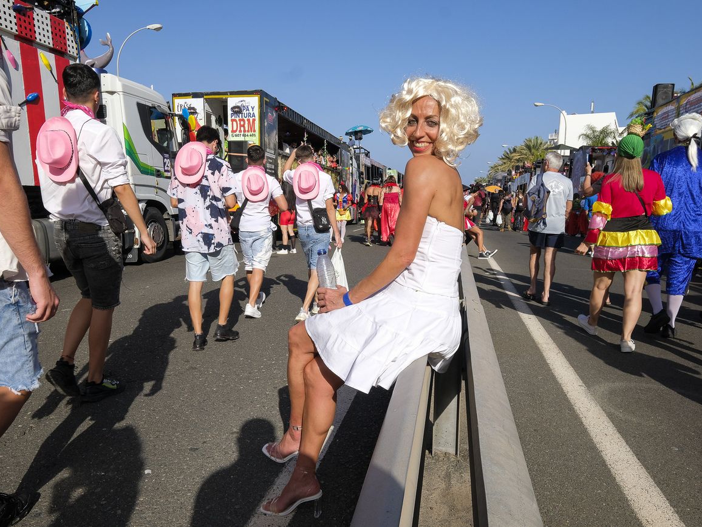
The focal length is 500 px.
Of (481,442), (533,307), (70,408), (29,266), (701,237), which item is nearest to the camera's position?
(481,442)

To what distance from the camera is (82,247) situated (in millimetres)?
3215

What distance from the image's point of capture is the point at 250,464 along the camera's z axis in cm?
268

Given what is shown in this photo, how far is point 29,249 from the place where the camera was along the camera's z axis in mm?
1842

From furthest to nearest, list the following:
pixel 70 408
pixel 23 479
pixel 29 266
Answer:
pixel 70 408 > pixel 23 479 > pixel 29 266

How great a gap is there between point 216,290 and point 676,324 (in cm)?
581

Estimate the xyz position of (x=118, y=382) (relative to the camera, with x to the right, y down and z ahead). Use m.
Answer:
(-1.65, 0.84, 3.58)

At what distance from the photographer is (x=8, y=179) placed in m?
1.78

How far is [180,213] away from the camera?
476 cm

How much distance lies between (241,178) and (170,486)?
3.77 metres

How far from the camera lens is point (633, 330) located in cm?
540

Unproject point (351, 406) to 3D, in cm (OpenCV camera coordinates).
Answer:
(0, 97, 342)

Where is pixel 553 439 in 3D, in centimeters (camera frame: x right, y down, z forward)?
(123, 106, 305)

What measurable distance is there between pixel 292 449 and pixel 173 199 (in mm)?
3083

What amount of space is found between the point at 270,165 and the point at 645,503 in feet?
38.6

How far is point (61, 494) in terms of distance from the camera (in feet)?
7.91

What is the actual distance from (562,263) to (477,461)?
1011cm

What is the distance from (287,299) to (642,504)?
496 cm

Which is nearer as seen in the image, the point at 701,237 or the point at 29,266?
the point at 29,266

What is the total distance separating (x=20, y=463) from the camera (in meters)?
2.66

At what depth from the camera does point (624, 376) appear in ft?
13.6

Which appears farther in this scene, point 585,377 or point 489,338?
point 585,377
